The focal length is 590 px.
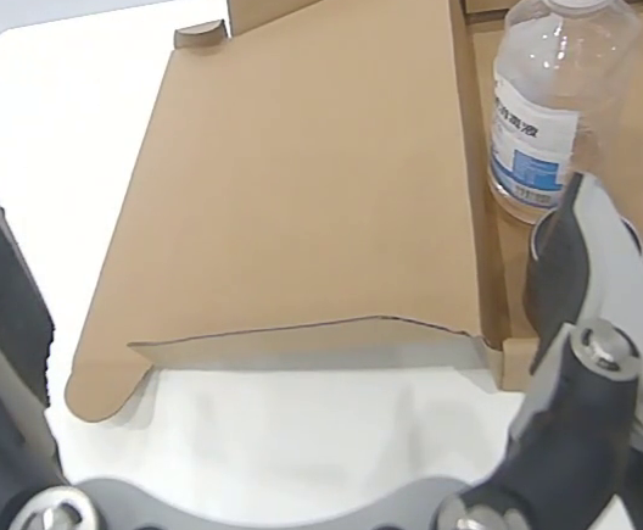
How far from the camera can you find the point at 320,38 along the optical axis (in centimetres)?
44.2

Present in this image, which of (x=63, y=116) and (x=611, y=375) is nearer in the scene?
(x=611, y=375)

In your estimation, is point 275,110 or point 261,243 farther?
point 275,110

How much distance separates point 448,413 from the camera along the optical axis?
34.6cm

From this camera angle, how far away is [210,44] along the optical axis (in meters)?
0.510

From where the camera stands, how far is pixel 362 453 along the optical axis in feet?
1.137

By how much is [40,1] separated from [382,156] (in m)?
2.276

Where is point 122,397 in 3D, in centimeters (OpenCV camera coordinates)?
(-12.2, 8.1, 36.8)

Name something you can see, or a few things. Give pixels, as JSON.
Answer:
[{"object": "clear bottle", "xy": [562, 82]}]

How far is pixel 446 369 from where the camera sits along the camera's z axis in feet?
1.165

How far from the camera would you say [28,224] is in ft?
1.543

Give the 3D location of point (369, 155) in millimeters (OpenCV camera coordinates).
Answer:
(31, -68, 367)

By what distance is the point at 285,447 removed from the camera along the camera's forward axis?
35.5 cm

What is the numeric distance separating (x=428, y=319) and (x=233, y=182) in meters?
0.177

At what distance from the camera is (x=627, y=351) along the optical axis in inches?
3.49

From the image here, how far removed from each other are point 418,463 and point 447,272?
0.104 meters

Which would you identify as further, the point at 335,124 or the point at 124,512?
the point at 335,124

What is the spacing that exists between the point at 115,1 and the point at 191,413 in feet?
6.606
